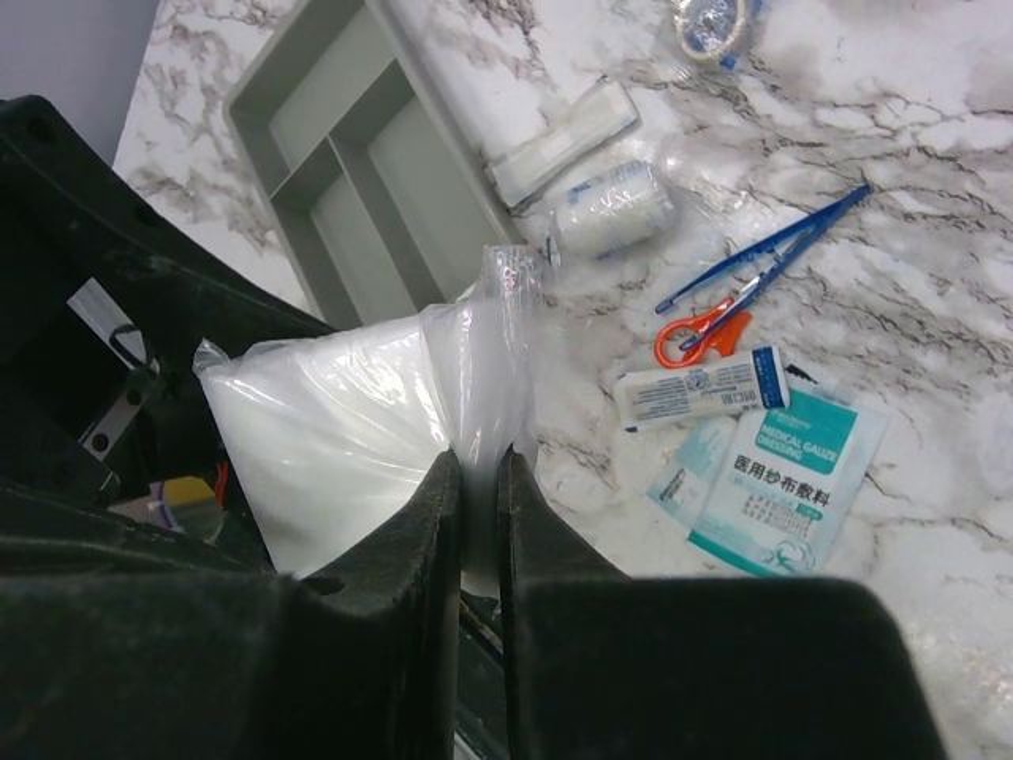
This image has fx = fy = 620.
Determine whether the white bandage roll at (621, 206) is narrower than 0.02 m. (yes/no)
No.

What would the white bandage roll at (621, 206) measure tip to tip? [m]
0.062

Where along the depth axis is the white bandage roll at (621, 206), counting from the camera? [m]
0.300

